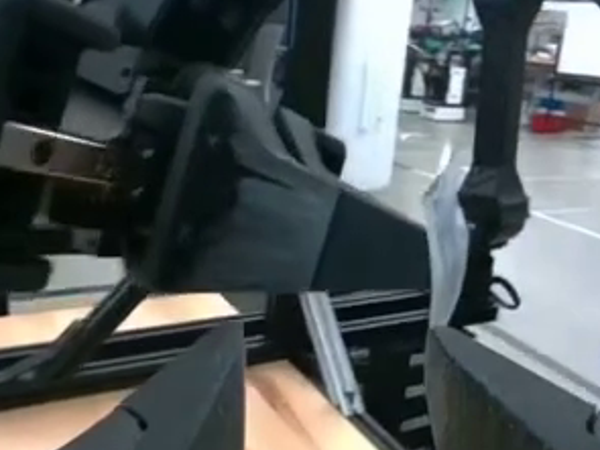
Which is the more distant of the surface at (269, 245) and the surface at (177, 402)?
the surface at (269, 245)
What's the camera depth reading for the surface at (31, 174)?
14.6 cm
what's the gap in depth from the surface at (586, 416) to the surface at (413, 336)
64.5 cm
